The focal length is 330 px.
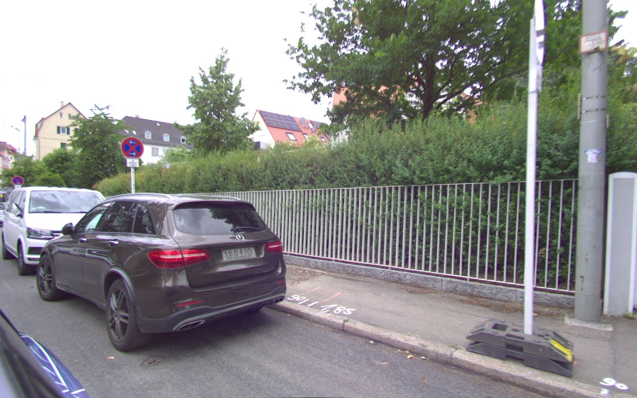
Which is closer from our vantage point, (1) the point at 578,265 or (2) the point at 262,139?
(1) the point at 578,265

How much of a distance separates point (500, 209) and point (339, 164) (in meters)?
3.11

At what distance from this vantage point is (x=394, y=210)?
599cm

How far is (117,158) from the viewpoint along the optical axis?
125 feet

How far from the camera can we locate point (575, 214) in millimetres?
4324

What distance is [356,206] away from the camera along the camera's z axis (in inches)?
254

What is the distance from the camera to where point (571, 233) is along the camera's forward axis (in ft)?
14.3

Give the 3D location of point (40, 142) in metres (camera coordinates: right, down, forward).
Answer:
(-51.30, -10.13, 62.25)

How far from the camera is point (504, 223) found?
4.79m

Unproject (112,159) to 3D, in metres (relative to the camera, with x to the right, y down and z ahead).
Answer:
(-24.08, -4.53, 39.72)

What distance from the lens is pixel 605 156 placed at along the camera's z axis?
11.9 ft

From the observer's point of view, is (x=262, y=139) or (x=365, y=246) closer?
(x=365, y=246)

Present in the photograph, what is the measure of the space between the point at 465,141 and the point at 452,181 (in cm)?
65

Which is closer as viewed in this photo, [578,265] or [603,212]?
[603,212]

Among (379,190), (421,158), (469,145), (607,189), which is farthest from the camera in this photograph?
(379,190)

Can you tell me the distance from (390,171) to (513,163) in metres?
1.93

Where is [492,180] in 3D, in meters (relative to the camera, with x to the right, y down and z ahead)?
(2.62, -0.24, 4.85)

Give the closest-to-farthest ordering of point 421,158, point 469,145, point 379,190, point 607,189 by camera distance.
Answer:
point 607,189, point 469,145, point 421,158, point 379,190

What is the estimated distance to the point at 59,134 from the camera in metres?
63.8

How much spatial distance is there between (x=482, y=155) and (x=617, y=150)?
5.01 feet

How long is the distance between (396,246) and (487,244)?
1.48 m

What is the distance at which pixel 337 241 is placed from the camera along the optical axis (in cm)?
717

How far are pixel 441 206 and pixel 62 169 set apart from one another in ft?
134
